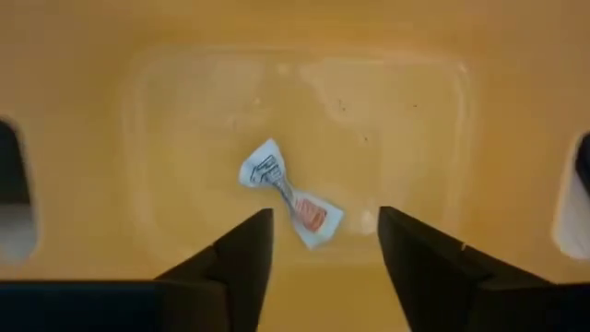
How far away from the viewer does the spot at <541, 182> sit?
a: 40.4 cm
b: 12.9 cm
c: 22.8 cm
d: 71.4 cm
b
How far apart, point to point, are the spot at <202, 59> and the spot at <327, 156>?
a: 12.9 cm
b: 20.1 cm
c: 8.3 cm
c
In this picture, how far from the camera is the spot at <327, 156>?
a: 24.4 cm
b: 11.1 cm
c: 16.4 cm
d: 7.5 cm
c
What is the direct line distance between the spot at <541, 182> and the spot at <164, 241>?
a: 35.9 cm
b: 134.0 cm
c: 18.6 cm
d: 69.4 cm
c
Is it more than 33 cm from the camera to the spot at <202, 59>?
a: Yes
b: No
b
